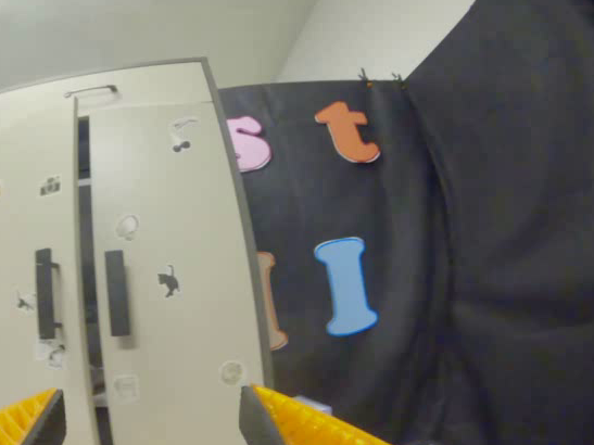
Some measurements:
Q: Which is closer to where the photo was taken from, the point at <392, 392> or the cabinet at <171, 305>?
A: cabinet at <171, 305>
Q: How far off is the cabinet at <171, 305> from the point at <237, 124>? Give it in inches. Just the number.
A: 34
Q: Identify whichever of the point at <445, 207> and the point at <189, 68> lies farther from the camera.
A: point at <445, 207>
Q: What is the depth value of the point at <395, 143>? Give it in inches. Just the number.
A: 50
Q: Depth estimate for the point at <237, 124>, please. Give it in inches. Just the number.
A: 45
